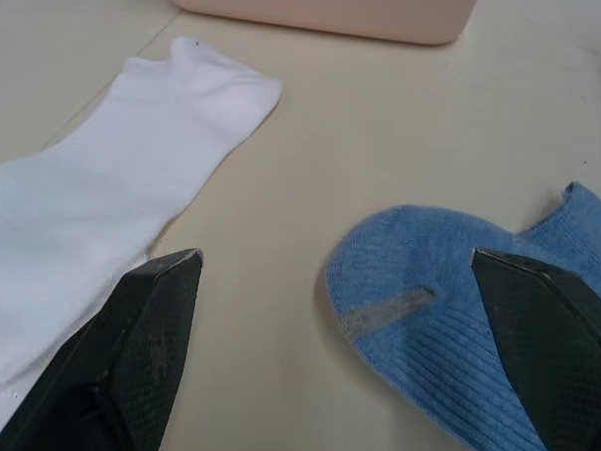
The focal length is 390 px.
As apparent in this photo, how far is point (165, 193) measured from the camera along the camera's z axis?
6.69 inches

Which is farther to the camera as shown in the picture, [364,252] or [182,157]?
[182,157]

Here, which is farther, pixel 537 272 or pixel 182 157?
pixel 182 157

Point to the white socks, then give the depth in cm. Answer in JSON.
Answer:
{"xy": [115, 212], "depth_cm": 15.5}

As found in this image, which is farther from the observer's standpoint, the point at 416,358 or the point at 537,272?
the point at 416,358

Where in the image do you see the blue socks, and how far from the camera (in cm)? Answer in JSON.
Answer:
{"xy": [461, 323], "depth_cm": 11.8}

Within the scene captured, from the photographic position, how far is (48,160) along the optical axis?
173mm

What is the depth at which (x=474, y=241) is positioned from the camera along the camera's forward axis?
0.142 meters

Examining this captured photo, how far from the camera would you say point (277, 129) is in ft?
0.677

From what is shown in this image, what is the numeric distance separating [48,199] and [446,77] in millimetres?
222

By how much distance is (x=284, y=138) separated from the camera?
20.2 centimetres

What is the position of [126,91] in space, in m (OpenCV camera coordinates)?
(-0.095, -0.073, 0.214)

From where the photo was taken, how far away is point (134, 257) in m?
0.146

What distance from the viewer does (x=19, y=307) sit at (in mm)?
122

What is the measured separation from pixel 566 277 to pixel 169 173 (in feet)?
0.510

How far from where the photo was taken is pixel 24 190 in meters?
0.154

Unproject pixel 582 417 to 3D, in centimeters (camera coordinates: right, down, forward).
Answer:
(4.5, 3.0, 6.2)

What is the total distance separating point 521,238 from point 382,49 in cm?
16.5

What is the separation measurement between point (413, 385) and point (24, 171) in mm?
169
